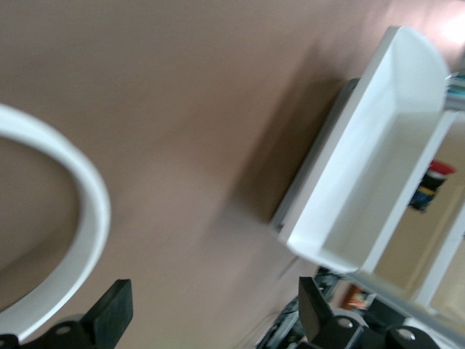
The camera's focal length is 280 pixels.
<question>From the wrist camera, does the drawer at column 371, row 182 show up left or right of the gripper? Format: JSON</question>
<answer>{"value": "right"}</answer>
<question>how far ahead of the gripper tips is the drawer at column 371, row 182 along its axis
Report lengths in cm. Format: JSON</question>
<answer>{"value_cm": 26.1}</answer>
